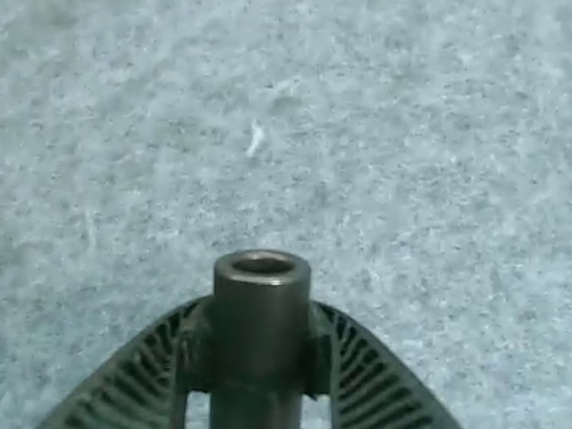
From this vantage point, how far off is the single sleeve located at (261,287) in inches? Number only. 4.2
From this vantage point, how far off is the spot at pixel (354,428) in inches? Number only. 3.5
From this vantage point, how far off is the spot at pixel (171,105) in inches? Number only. 7.7
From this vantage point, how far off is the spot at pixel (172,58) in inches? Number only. 7.9
